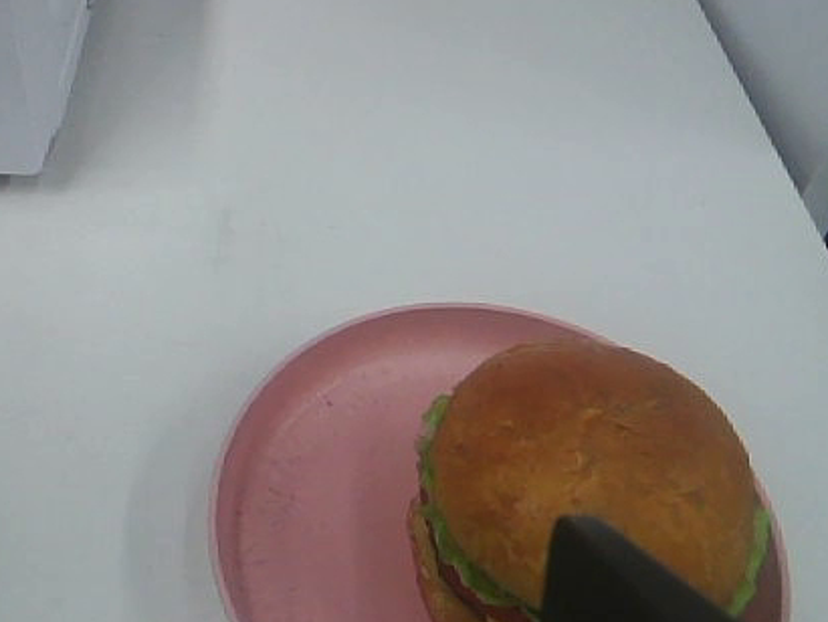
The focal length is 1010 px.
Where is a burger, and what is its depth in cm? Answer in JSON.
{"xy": [562, 427], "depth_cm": 29.1}
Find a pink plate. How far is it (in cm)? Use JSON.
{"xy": [316, 485], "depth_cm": 40.4}
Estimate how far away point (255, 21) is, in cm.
65.0
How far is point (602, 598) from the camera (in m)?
0.104
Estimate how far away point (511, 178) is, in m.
0.547
